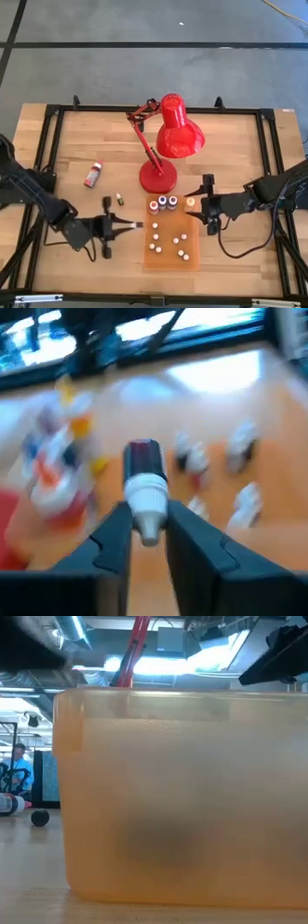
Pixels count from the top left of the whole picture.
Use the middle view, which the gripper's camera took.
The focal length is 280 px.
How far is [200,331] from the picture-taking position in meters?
0.611

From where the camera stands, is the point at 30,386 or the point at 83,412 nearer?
the point at 83,412

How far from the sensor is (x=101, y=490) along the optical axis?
32.0cm

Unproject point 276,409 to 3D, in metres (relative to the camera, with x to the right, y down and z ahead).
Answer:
(0.158, -0.068, 0.394)

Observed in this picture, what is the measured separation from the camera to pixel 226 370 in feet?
1.666

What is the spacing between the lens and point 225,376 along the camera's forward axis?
0.492 meters

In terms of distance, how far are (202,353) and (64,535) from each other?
50.3 cm

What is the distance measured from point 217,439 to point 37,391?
42.3cm

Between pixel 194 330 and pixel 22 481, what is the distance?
479mm

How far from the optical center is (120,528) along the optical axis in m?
0.079

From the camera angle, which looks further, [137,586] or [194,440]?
[194,440]

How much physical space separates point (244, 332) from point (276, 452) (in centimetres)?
34.9

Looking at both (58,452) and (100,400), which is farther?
(100,400)

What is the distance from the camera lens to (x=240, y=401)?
1.388 ft

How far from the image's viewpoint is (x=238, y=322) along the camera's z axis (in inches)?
23.60

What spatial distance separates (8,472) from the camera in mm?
375

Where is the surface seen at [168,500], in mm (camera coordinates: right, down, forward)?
(5, 14, 107)
